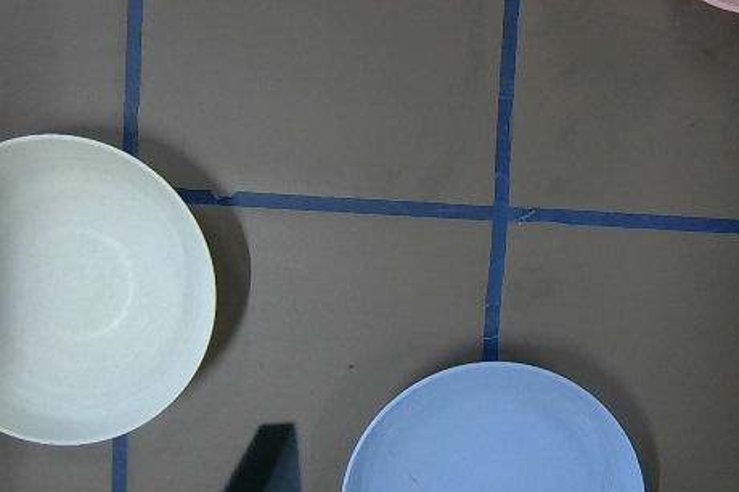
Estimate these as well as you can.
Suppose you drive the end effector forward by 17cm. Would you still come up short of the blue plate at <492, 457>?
Yes.
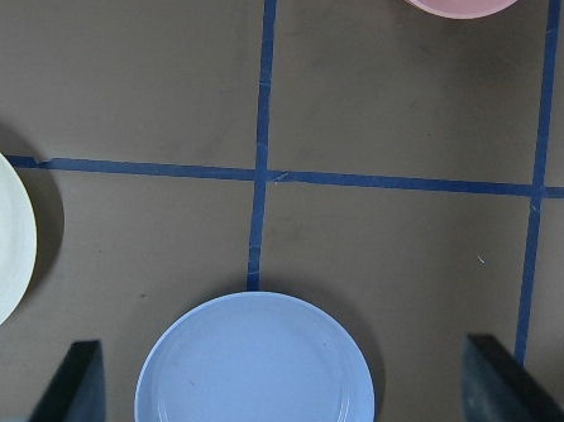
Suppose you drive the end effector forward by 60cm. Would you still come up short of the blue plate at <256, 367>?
No.
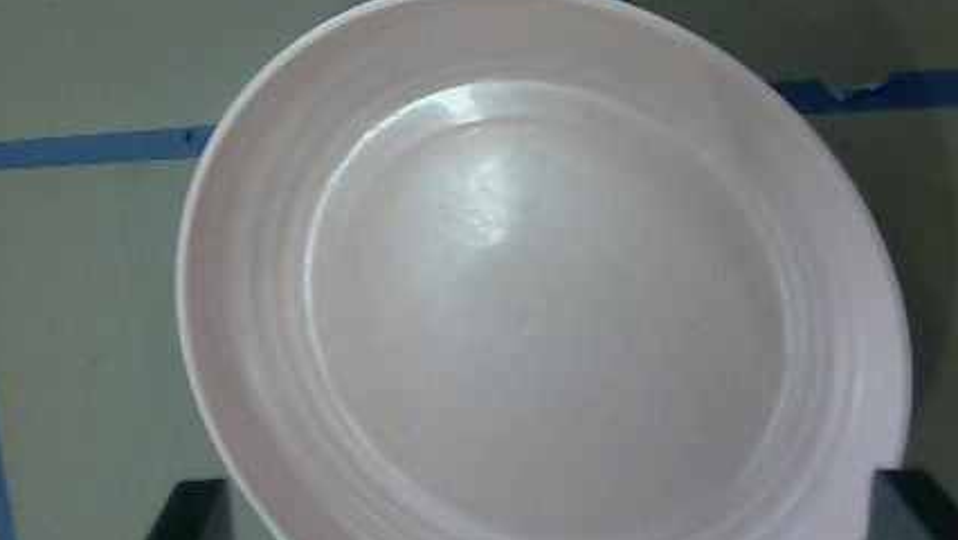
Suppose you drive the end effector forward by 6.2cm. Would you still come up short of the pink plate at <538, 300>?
Yes.
